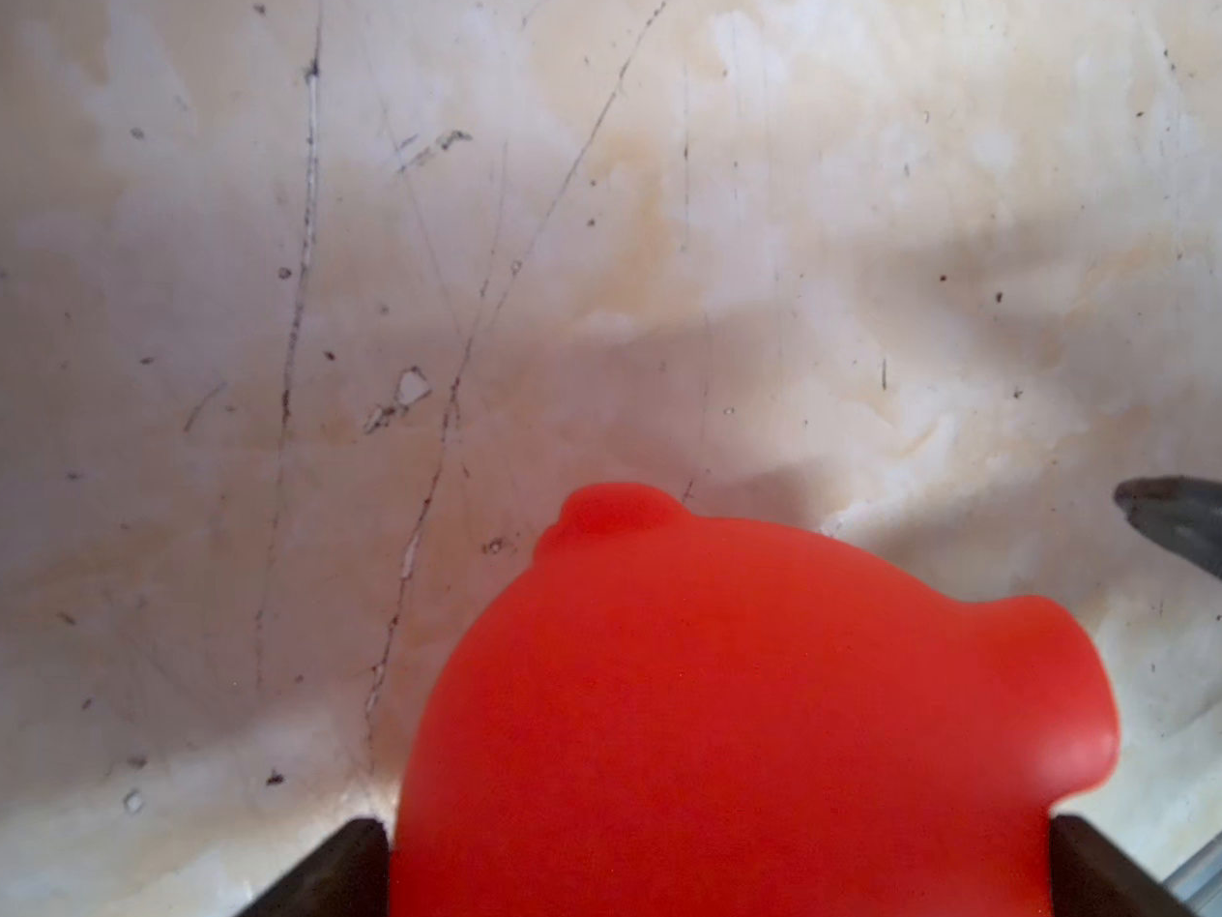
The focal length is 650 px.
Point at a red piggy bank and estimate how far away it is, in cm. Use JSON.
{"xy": [746, 758], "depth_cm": 7.7}
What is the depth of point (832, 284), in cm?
17.3
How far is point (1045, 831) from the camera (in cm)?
8.6
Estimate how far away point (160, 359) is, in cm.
11.8
